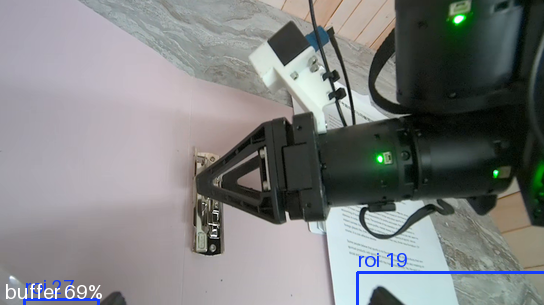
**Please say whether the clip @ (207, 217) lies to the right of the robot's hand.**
no

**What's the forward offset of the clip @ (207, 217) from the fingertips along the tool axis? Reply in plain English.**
Close to 11.8 cm.

